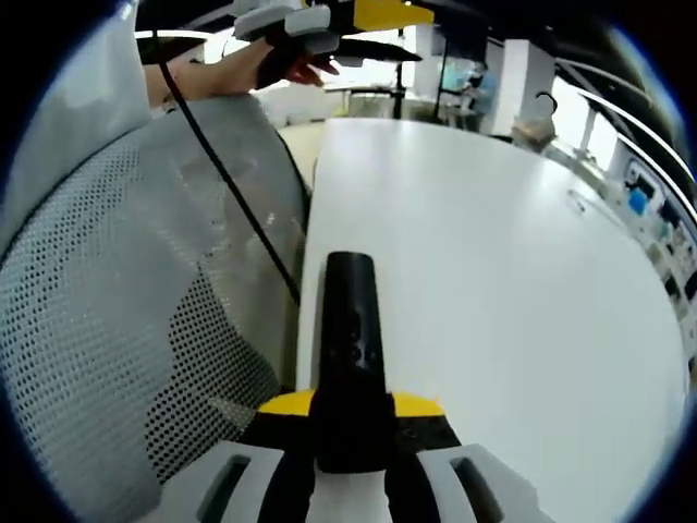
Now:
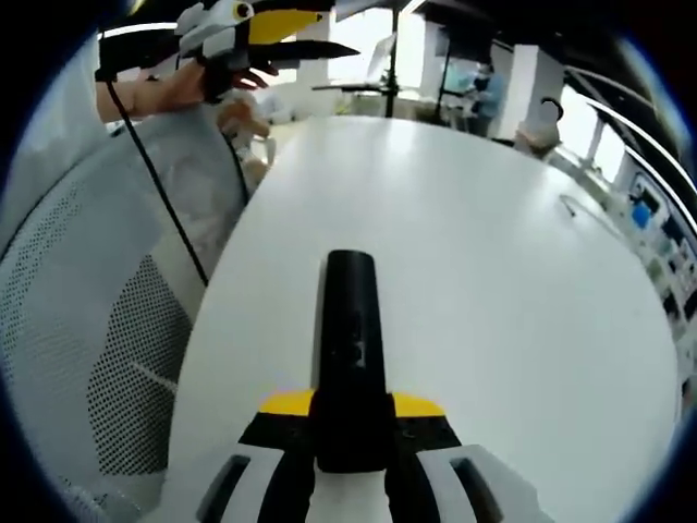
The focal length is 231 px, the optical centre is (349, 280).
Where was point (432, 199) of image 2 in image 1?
[477, 200]
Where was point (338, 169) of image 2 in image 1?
[382, 170]
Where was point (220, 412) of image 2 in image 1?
hidden
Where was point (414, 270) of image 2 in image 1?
[486, 266]
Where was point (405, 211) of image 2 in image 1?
[460, 212]
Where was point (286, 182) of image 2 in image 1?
[337, 181]
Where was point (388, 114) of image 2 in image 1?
[396, 116]
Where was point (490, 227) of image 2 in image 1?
[527, 225]
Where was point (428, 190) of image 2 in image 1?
[470, 191]
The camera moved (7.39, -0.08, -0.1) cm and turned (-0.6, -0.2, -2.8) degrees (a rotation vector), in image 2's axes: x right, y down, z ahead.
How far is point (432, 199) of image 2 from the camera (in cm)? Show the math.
Match in image 1: (477, 200)
Lens distortion: too large to triangulate
Depth ~ 26.4 cm
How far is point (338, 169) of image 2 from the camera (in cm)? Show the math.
Match in image 1: (382, 170)
Lens distortion: too large to triangulate
Depth ~ 30.5 cm
